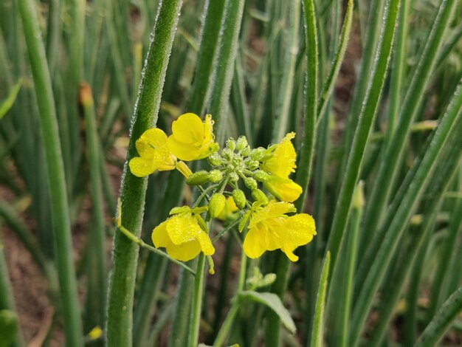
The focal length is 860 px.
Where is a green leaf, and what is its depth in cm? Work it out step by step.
Pixel: (271, 305)
Edges: (247, 290), (296, 328)
Apparent span = √((296 − 247)² + (328 − 290)²) = 62 px
Real span ≈ 1.9 cm
Depth = focal length × real span ÷ apparent span = 860 × 1.9 ÷ 62 = 26.4 cm
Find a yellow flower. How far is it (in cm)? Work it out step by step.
Pixel: (277, 230)
Edges: (245, 238), (314, 222)
Apparent span = √((314 − 245)² + (238 − 222)²) = 71 px
Real span ≈ 1.9 cm
Depth = focal length × real span ÷ apparent span = 860 × 1.9 ÷ 71 = 23.0 cm
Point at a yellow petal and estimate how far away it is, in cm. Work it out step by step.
Pixel: (282, 158)
Edges: (274, 174), (294, 133)
Apparent span = √((294 − 274)² + (174 − 133)²) = 46 px
Real span ≈ 1.3 cm
Depth = focal length × real span ÷ apparent span = 860 × 1.3 ÷ 46 = 24.3 cm
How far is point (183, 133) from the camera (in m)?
0.23
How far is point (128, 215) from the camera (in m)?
0.25
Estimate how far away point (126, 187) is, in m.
0.25
